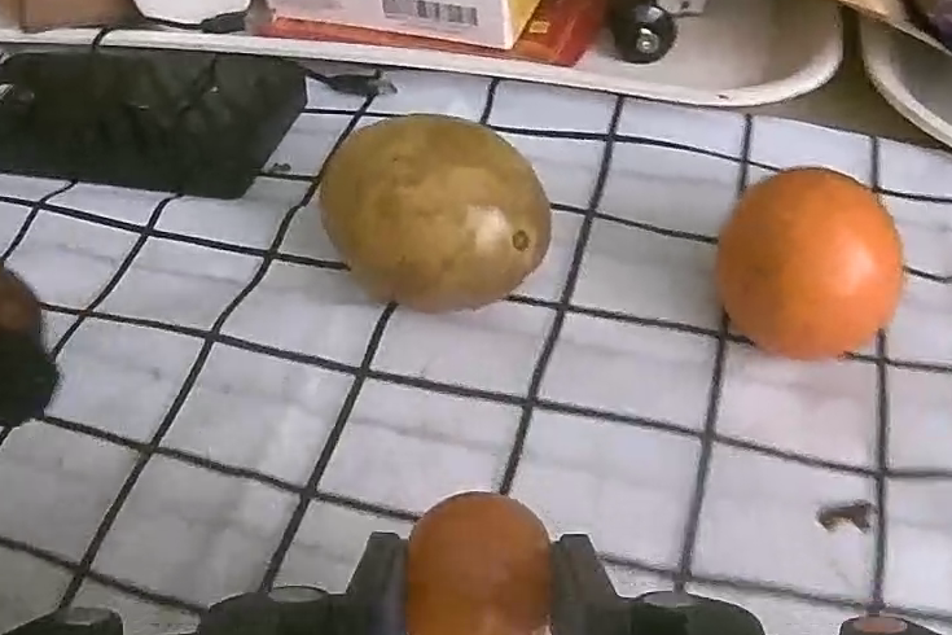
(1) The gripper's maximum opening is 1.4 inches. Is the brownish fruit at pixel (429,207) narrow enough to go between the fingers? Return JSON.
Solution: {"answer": false}
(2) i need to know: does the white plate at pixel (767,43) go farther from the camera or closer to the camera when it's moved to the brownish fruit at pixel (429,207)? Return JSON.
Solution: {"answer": "closer"}
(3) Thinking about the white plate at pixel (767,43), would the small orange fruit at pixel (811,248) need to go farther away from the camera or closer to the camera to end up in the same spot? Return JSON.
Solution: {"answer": "farther"}
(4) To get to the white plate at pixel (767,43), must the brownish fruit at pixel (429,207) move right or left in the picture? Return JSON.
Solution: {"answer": "right"}
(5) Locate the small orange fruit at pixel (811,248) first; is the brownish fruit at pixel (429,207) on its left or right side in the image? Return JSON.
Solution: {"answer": "left"}
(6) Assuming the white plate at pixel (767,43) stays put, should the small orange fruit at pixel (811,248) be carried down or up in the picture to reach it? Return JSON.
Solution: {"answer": "up"}
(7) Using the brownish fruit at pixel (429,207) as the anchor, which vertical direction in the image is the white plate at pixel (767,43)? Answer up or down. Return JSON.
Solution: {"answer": "up"}
